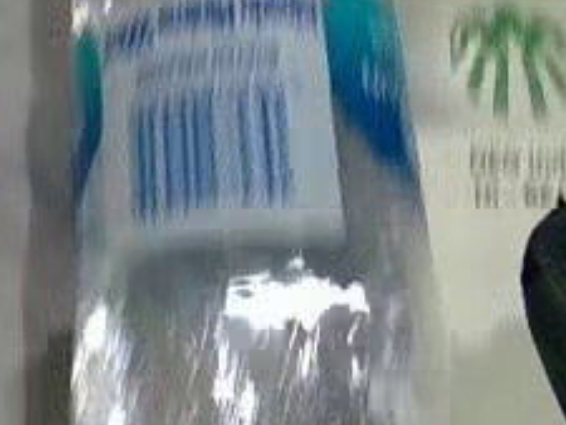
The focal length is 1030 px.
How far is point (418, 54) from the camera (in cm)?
17.6
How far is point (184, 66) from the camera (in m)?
0.135
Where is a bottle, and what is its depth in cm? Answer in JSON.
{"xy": [255, 368], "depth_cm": 11.9}
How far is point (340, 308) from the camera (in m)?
0.119
